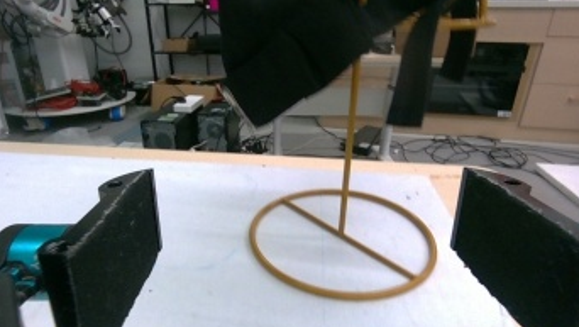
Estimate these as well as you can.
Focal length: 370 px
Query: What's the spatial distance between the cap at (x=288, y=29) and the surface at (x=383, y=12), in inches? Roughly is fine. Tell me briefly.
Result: The surface at (x=383, y=12) lies at a distance from the cap at (x=288, y=29) of about 2 inches.
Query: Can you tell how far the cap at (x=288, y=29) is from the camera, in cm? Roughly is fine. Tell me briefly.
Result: Seen from the camera, the cap at (x=288, y=29) lies at a depth of 18 centimeters.
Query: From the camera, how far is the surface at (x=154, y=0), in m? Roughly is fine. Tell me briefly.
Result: From the lens, the surface at (x=154, y=0) is about 2.84 meters away.
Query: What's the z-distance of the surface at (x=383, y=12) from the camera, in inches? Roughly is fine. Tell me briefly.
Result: The surface at (x=383, y=12) sits 7 inches from the camera.
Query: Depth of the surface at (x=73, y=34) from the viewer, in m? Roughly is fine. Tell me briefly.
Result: The range from the camera to the surface at (x=73, y=34) is 2.65 meters.
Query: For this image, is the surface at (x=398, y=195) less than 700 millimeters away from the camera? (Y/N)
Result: Y
